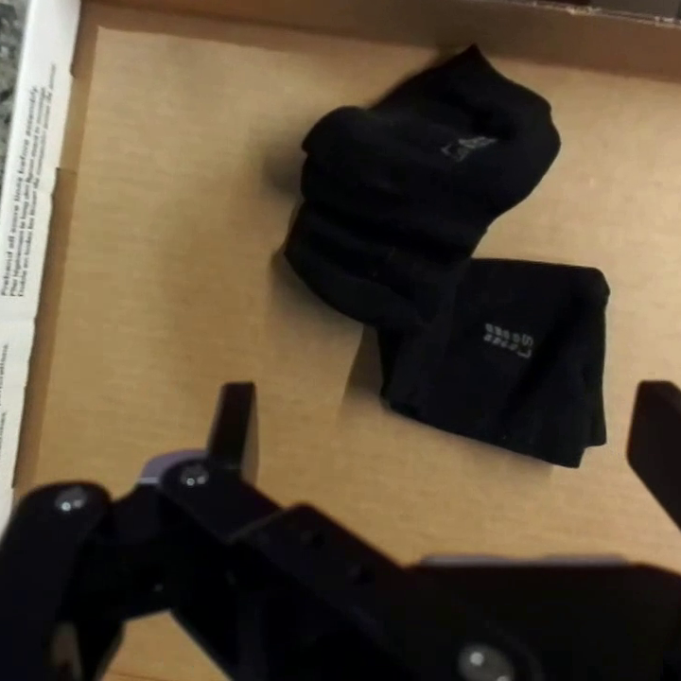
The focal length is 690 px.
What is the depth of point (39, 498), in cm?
10.7
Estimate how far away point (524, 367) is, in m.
0.313
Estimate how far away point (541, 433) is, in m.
0.311
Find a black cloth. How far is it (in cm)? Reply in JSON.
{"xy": [493, 376], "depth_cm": 31.3}
